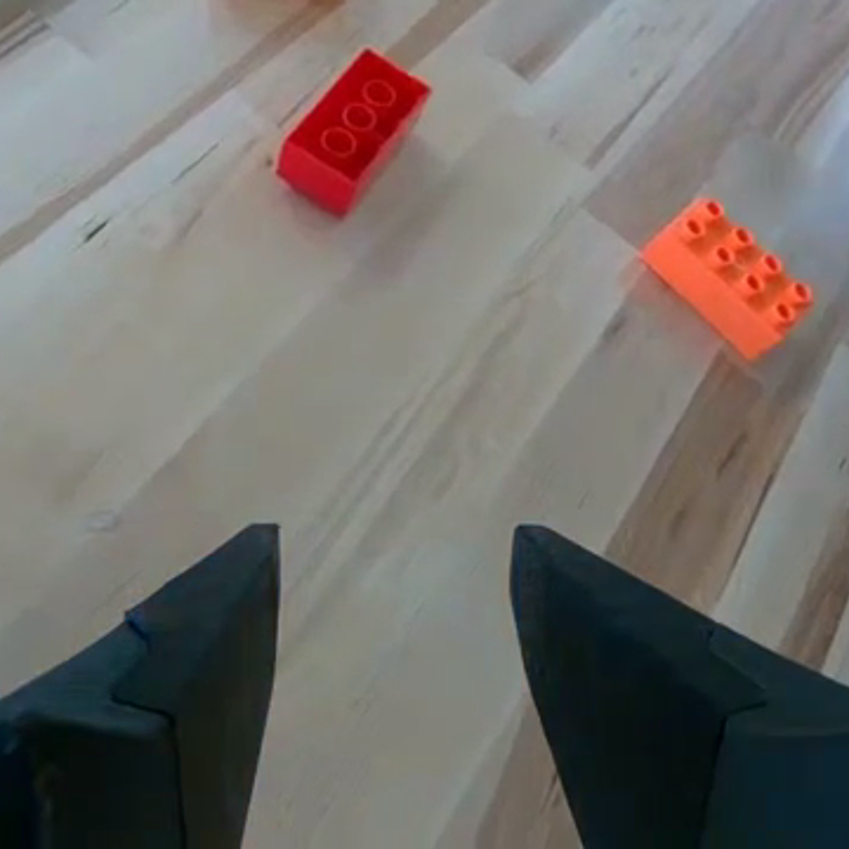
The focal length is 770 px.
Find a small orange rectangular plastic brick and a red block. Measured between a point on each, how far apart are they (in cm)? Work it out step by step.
Small orange rectangular plastic brick: pixel (734, 281), depth ≈ 30.6 cm
Red block: pixel (345, 140), depth ≈ 28.5 cm
Gap across the image ≈ 16.4 cm
Depth gap = 30.6 - 28.5 = 2.1 cm
Straight-line distance = sqrt(gap across the image^2 + depth gap^2) = sqrt(16.4^2 + 2.1^2) = 16.5 cm
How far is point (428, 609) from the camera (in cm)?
24.8
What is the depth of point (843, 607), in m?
0.283
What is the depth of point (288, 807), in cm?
21.7
